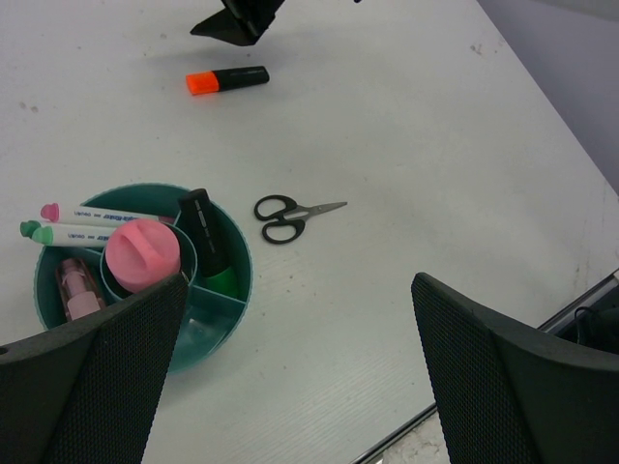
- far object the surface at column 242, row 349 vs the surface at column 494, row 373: surface at column 242, row 349
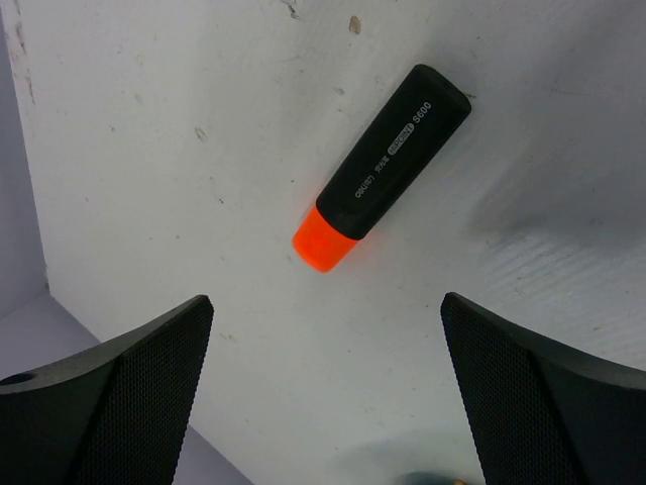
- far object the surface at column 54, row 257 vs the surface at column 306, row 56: surface at column 54, row 257
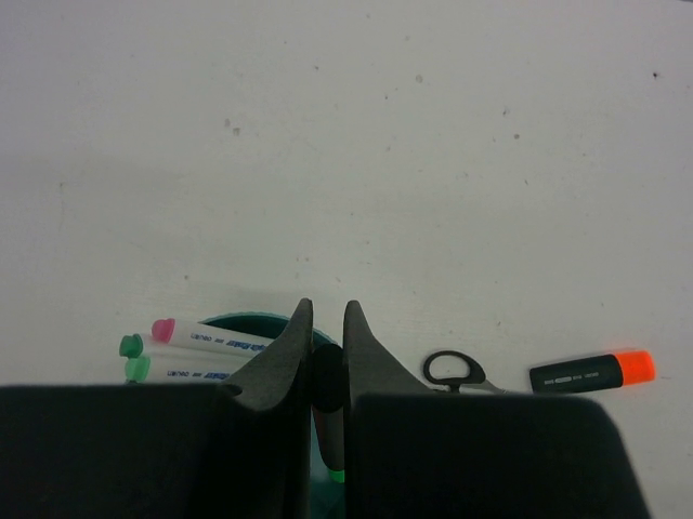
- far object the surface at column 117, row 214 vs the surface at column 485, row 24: surface at column 485, row 24
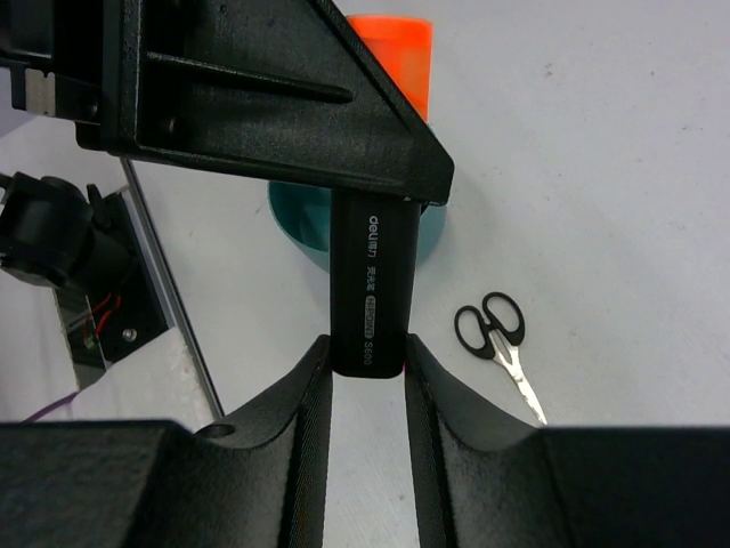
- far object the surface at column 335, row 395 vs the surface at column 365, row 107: surface at column 335, row 395
